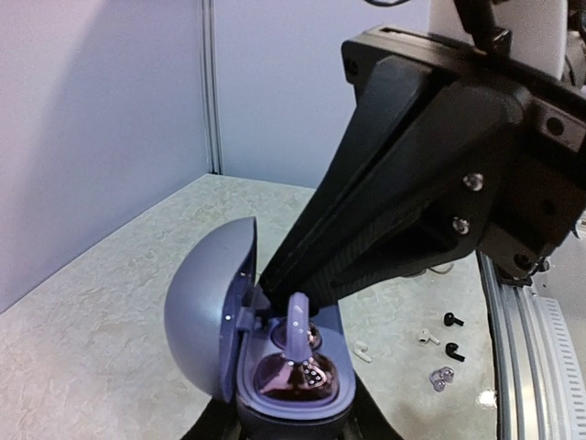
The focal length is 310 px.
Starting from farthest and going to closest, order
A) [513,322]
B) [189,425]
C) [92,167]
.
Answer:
[92,167] → [513,322] → [189,425]

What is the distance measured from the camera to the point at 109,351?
0.327 meters

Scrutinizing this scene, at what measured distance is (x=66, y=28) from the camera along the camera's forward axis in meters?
0.391

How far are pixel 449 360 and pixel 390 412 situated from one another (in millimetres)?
106

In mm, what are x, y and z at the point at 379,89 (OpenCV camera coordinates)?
(25, -36, 81)

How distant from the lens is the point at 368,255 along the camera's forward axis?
9.3cm

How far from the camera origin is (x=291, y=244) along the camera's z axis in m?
0.080

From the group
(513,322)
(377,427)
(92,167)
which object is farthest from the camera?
(92,167)

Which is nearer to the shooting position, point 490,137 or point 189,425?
point 490,137

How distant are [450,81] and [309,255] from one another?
62 millimetres

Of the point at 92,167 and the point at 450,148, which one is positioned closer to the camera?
the point at 450,148

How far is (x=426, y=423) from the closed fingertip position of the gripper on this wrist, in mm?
264

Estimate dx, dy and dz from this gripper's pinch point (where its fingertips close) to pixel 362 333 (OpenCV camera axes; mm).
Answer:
(91, 97, 278)

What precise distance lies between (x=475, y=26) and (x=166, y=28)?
0.765 meters

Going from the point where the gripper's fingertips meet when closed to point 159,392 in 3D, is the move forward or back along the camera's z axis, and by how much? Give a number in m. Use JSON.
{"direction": "forward", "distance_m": 0.193}

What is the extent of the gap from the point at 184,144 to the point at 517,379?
85.9cm

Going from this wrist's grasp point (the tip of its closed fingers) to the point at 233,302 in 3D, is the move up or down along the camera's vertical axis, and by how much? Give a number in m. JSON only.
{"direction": "up", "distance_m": 0.031}

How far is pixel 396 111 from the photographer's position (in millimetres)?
76

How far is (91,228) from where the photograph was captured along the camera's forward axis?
551 millimetres

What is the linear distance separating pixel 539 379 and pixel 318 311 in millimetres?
392

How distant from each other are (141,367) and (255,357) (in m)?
0.336

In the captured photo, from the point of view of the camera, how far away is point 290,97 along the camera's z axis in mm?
762

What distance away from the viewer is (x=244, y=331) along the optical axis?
0.076m

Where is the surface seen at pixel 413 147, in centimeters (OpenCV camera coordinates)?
(3.0, -1.6, 7.0)

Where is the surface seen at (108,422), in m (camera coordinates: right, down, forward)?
(-0.194, 0.220, 0.242)

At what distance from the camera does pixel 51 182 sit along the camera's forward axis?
44.8 centimetres
